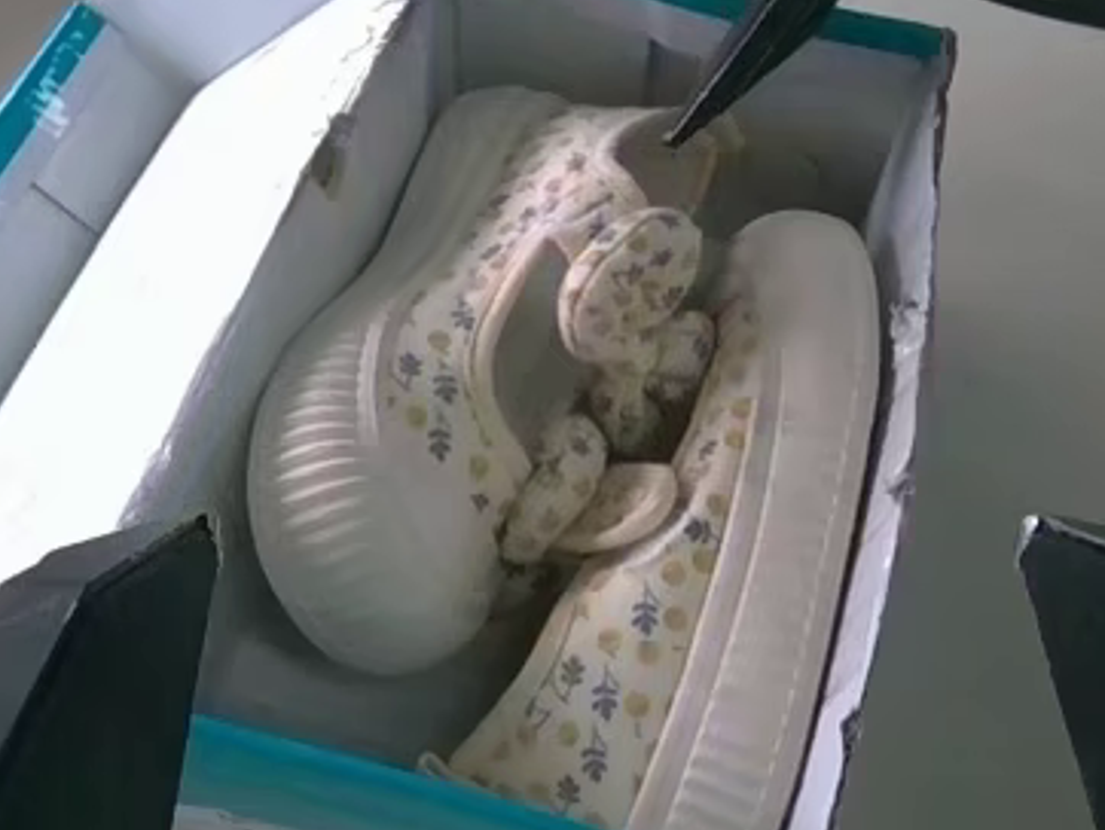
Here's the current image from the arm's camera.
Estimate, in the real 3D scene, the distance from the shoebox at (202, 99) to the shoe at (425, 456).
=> About 16.1 cm
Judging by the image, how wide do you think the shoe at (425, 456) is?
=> About 6.9 cm
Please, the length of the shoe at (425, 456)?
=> About 14.8 cm
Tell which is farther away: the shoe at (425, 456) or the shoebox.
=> The shoebox
